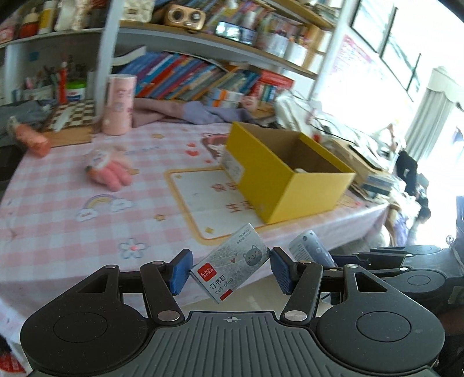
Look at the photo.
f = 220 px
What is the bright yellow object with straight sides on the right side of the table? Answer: A box
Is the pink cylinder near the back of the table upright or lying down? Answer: Upright
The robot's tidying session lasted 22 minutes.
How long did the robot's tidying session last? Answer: The tidying session lasted 22 minutes.
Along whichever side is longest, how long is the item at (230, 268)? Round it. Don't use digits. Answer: two inches
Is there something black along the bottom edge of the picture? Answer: Yes, there are large black shapes along the bottom edge.
